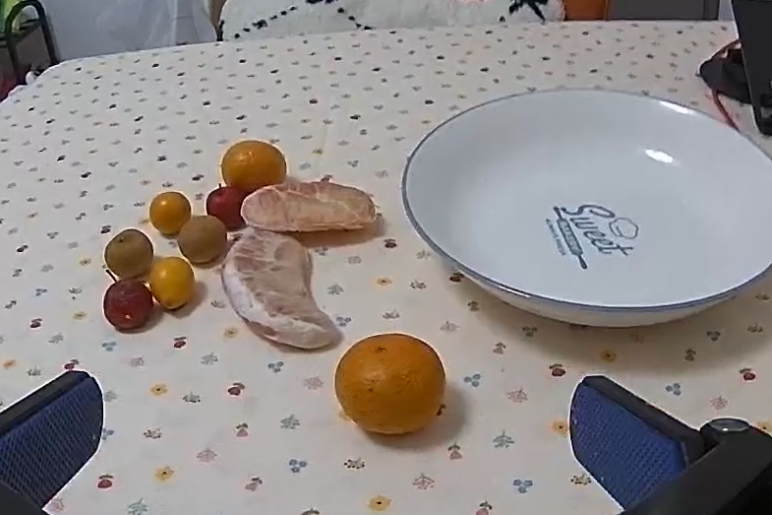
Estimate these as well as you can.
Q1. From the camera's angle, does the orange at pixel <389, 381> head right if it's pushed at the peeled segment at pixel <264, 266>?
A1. no

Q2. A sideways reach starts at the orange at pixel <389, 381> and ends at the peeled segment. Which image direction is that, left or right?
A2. left

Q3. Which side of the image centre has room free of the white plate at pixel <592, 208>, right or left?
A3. left

